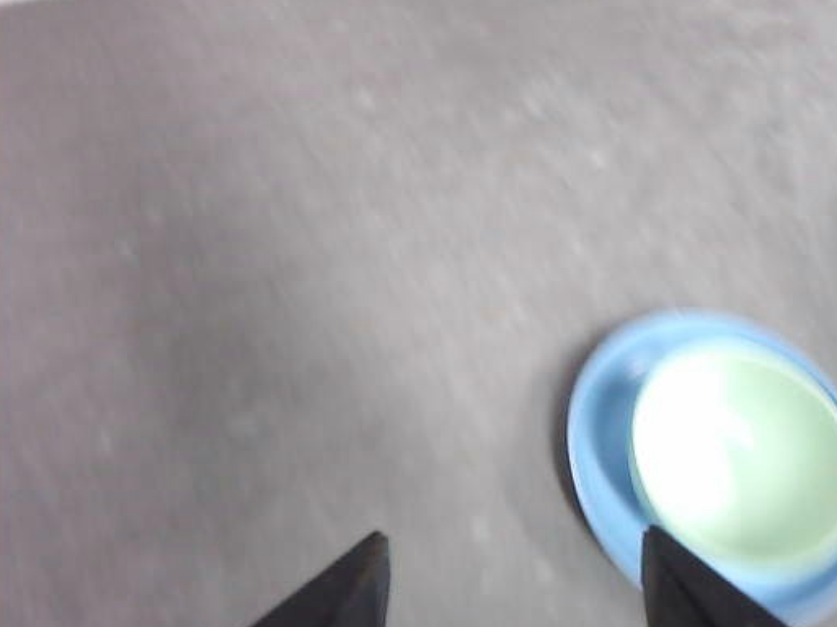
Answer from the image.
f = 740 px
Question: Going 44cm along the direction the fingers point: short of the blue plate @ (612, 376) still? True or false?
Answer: False.

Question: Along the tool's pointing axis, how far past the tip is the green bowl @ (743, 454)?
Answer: 32.4cm.

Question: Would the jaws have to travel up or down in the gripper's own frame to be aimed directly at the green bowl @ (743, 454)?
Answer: Down.

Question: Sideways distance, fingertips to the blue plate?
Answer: 5.9cm to the right.

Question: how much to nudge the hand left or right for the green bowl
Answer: 14.4cm to the right.

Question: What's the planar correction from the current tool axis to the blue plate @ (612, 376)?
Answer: 5.9cm to the right and 9.6cm down.

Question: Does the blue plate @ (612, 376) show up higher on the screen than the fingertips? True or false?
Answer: True.

